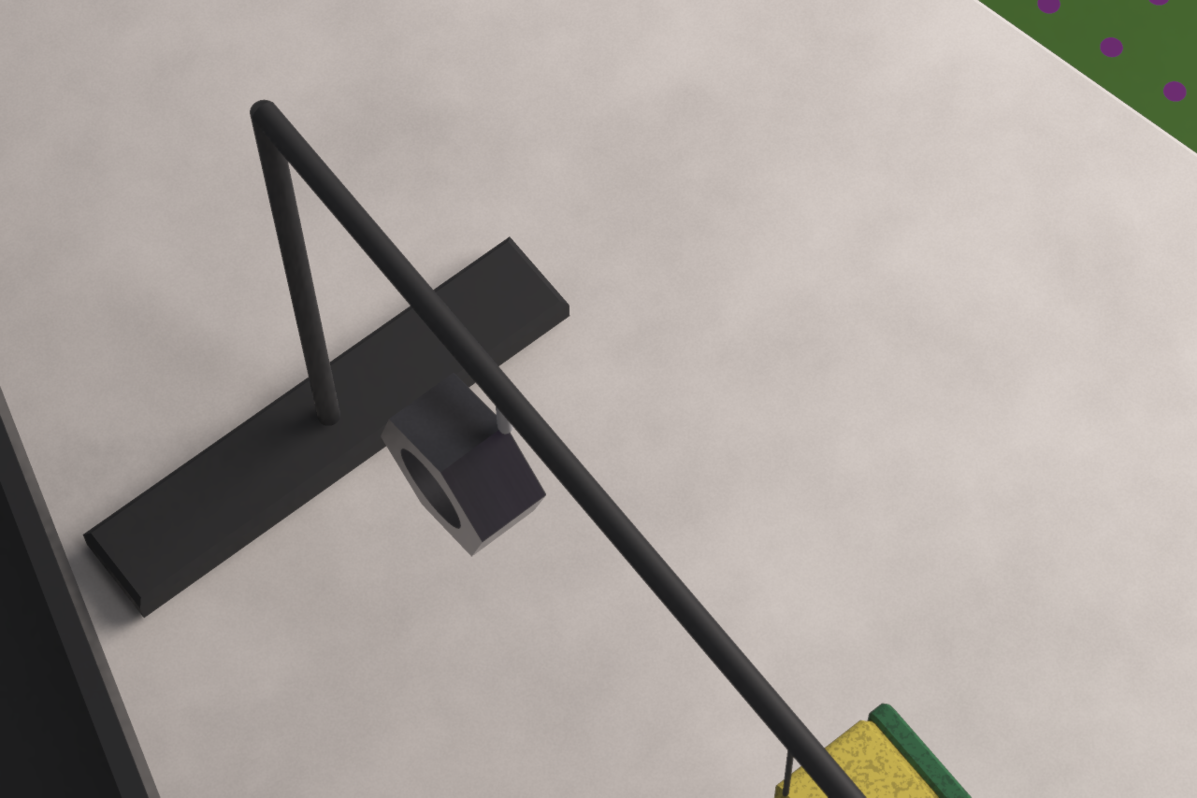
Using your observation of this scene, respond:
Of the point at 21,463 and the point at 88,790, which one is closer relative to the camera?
the point at 21,463

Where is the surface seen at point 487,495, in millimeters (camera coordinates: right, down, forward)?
(-27, 24, 821)

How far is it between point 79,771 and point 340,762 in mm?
76

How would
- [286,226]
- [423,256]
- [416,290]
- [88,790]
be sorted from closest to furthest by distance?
1. [416,290]
2. [286,226]
3. [88,790]
4. [423,256]

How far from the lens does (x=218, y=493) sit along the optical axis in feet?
3.259

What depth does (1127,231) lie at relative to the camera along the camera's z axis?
1039mm

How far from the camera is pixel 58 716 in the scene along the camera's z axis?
0.975 metres

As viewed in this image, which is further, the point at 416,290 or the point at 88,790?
the point at 88,790

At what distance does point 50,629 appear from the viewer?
38.82 inches

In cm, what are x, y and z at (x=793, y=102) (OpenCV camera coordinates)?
(6.2, -9.4, 105.9)

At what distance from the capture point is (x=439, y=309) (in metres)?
0.806

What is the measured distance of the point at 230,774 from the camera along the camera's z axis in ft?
3.182

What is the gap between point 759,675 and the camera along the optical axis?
0.768 m

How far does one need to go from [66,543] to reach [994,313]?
0.292m

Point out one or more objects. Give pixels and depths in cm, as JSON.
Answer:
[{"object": "nut", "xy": [462, 464], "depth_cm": 81.6}]

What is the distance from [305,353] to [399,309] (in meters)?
0.078

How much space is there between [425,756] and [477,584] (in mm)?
56

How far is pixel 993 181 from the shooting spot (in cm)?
104.7
